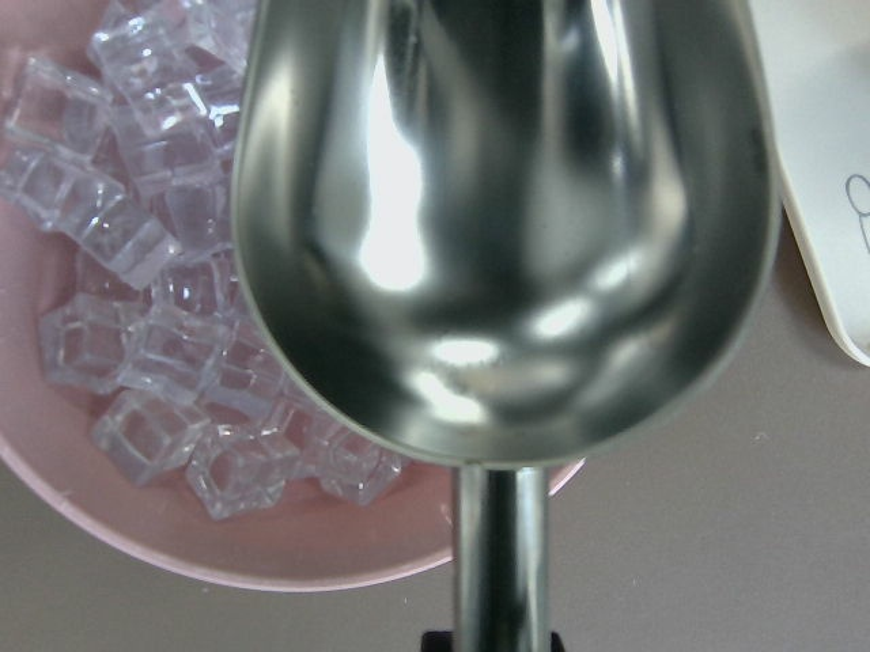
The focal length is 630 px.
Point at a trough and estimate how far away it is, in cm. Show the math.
Pixel: (505, 205)
Endpoints: (264, 326), (742, 326)
Apparent span = 742 - 264 = 478 px
Real span ≈ 10.2 cm
Depth = focal length × real span / apparent span = 630 × 10.2 / 478 = 13.4 cm
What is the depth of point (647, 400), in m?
0.127
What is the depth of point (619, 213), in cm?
13.2
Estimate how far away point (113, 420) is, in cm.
19.0
